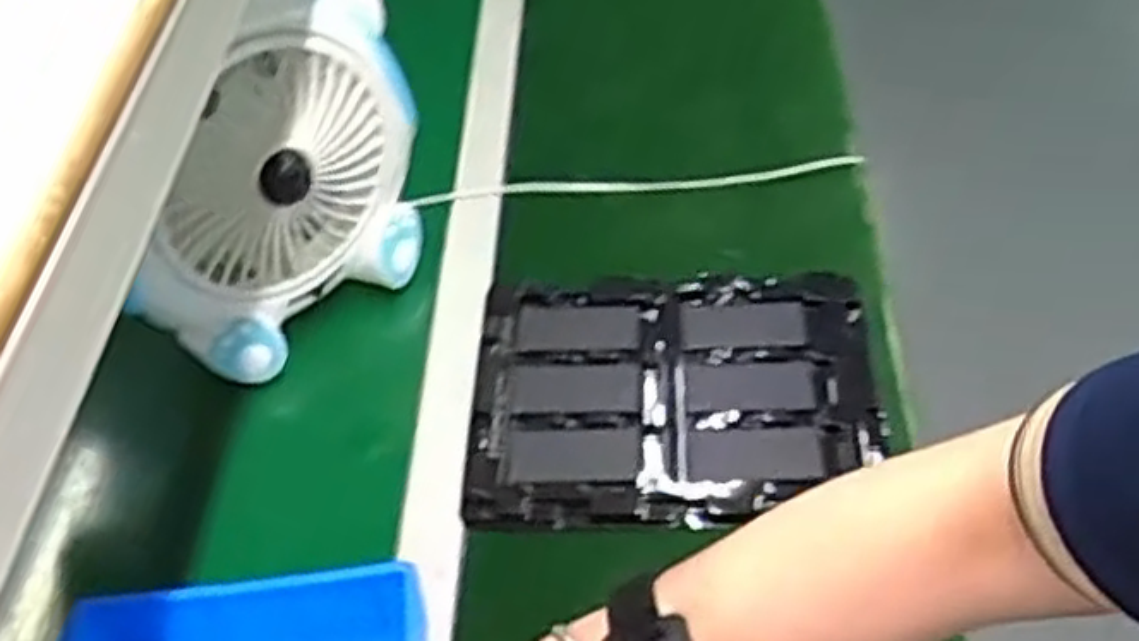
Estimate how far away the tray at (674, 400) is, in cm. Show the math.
Edges: (469, 424), (885, 413)
Actual span ~ 30.2 cm
Span in the image = sqrt((885 - 469)**2 + (424 - 413)**2) = 416 px
Focal length ~ 1180 px
Depth = focal length * actual span / span in the image = 1180 * 30.2 / 416 = 85.7 cm
